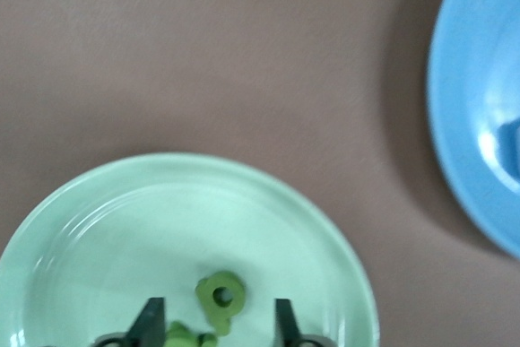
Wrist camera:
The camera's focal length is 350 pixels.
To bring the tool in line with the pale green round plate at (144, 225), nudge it left.
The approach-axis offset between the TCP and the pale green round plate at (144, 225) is 2.5 cm.
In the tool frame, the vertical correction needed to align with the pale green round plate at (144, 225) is 4.5 cm up.
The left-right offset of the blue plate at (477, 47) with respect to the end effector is 12.1 cm to the right.
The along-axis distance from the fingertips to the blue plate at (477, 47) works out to 0.8 cm.
